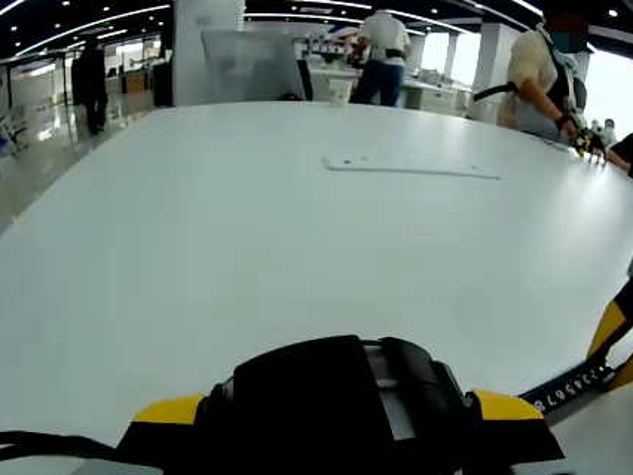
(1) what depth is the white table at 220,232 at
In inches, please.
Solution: 11.9 in
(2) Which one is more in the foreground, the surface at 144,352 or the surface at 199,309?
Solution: the surface at 144,352
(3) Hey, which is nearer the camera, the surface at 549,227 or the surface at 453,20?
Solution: the surface at 549,227
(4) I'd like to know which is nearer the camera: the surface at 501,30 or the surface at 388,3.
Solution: the surface at 501,30
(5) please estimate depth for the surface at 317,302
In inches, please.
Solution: 8.9 in
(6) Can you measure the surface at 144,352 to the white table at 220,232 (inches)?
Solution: 5.8 in
